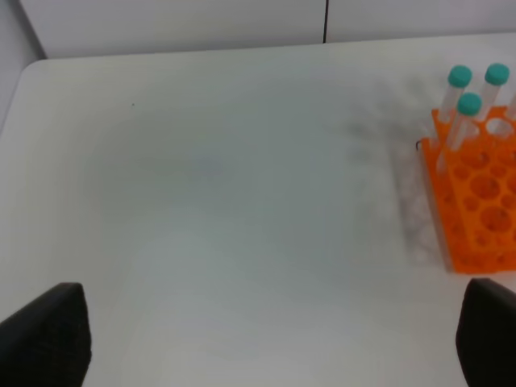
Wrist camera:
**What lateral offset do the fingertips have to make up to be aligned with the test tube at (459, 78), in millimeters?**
Right: 183 mm.

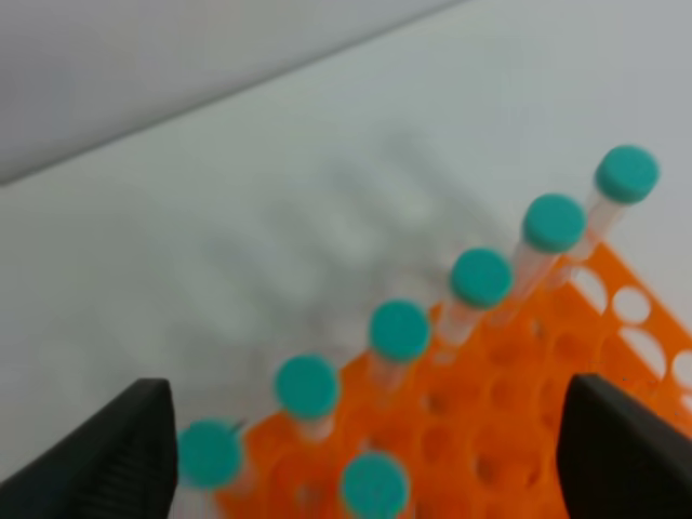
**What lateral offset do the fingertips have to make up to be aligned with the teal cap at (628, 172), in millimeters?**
Right: 104 mm.

